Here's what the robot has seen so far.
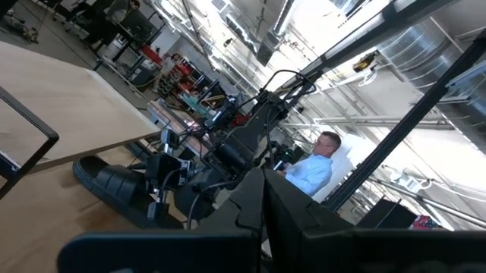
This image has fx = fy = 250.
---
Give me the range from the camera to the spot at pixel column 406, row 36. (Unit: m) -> The estimated depth of the spot at pixel column 406, row 36 from the camera is 2.29m.
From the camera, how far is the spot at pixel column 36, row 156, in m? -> Seen from the camera, the spot at pixel column 36, row 156 lies at a depth of 0.18m.
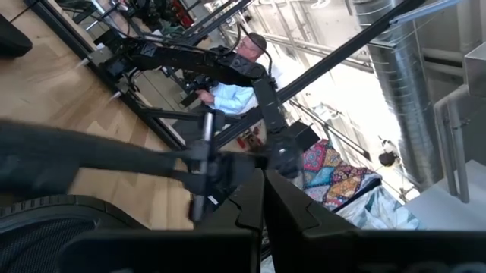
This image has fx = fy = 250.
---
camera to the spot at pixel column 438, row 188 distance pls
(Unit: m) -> The distance between the camera and the spot at pixel column 438, row 188 comes out to 2.74m.
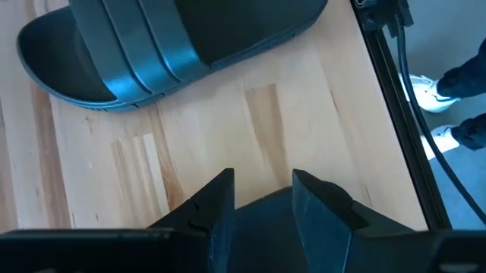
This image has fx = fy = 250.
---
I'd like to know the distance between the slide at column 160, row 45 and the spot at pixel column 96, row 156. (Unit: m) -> Taking depth into account, the slide at column 160, row 45 and the spot at pixel column 96, row 156 are 0.12m apart.
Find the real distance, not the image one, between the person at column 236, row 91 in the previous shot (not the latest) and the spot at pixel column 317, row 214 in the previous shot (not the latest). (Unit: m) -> The direct distance between the person at column 236, row 91 in the previous shot (not the latest) and the spot at pixel column 317, row 214 in the previous shot (not the latest) works out to 0.54m.
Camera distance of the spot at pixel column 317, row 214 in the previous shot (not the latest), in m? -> The spot at pixel column 317, row 214 in the previous shot (not the latest) sits 0.07m from the camera.
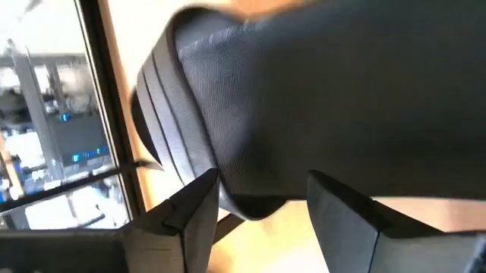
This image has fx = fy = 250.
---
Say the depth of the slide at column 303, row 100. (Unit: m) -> Relative to the camera, the slide at column 303, row 100 sits at a depth of 0.13m.
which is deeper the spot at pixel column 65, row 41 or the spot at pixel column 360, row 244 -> Of the two, the spot at pixel column 65, row 41 and the spot at pixel column 360, row 244, the farther is the spot at pixel column 65, row 41.
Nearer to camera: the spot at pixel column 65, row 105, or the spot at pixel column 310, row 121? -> Checking the spot at pixel column 65, row 105 against the spot at pixel column 310, row 121, the one with less depth is the spot at pixel column 310, row 121.
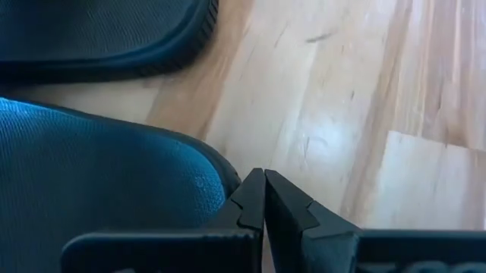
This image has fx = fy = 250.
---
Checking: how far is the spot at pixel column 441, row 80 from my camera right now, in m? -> The spot at pixel column 441, row 80 lies at roughly 0.13m from the camera.
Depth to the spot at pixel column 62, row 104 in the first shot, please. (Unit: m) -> The distance between the camera and the spot at pixel column 62, row 104 in the first shot comes out to 0.32m.
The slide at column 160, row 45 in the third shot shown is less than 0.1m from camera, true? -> No
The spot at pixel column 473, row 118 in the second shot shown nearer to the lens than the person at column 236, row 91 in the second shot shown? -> No
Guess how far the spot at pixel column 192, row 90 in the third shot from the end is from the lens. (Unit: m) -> The z-distance from the camera to the spot at pixel column 192, row 90 in the third shot from the end is 0.25m.
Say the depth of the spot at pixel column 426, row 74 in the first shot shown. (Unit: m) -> In camera coordinates, the spot at pixel column 426, row 74 in the first shot shown has a depth of 2.41m.
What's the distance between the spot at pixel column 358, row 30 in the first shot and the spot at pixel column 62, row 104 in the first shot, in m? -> The distance of the spot at pixel column 358, row 30 in the first shot from the spot at pixel column 62, row 104 in the first shot is about 2.40m.
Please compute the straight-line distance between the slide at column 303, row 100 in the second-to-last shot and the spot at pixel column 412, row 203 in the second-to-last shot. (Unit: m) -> The segment joining the slide at column 303, row 100 in the second-to-last shot and the spot at pixel column 412, row 203 in the second-to-last shot has a length of 0.08m.
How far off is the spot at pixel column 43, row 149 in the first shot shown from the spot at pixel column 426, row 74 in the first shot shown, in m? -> Between the spot at pixel column 426, row 74 in the first shot shown and the spot at pixel column 43, row 149 in the first shot shown, the distance is 3.04m.
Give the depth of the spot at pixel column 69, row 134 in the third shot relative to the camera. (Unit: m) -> The estimated depth of the spot at pixel column 69, row 134 in the third shot from the camera is 0.23m.
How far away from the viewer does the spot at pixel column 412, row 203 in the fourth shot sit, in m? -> Measured from the camera, the spot at pixel column 412, row 203 in the fourth shot is 0.12m away.
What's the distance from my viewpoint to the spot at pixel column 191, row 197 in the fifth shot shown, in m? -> The camera sees the spot at pixel column 191, row 197 in the fifth shot shown at a depth of 0.12m.
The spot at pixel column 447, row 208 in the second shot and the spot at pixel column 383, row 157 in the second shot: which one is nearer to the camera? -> Looking at the spot at pixel column 447, row 208 in the second shot and the spot at pixel column 383, row 157 in the second shot, what sits nearer the lens is the spot at pixel column 447, row 208 in the second shot.
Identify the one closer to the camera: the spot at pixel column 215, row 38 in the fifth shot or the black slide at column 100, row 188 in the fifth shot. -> Of the two, the spot at pixel column 215, row 38 in the fifth shot and the black slide at column 100, row 188 in the fifth shot, the one nearest the camera is the black slide at column 100, row 188 in the fifth shot.
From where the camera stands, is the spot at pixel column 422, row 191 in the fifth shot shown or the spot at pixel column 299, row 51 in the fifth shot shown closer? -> Checking the spot at pixel column 422, row 191 in the fifth shot shown against the spot at pixel column 299, row 51 in the fifth shot shown, the one with less depth is the spot at pixel column 422, row 191 in the fifth shot shown.
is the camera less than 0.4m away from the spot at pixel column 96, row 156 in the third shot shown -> Yes
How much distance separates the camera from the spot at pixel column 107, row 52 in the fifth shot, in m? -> In camera coordinates, the spot at pixel column 107, row 52 in the fifth shot has a depth of 0.15m.
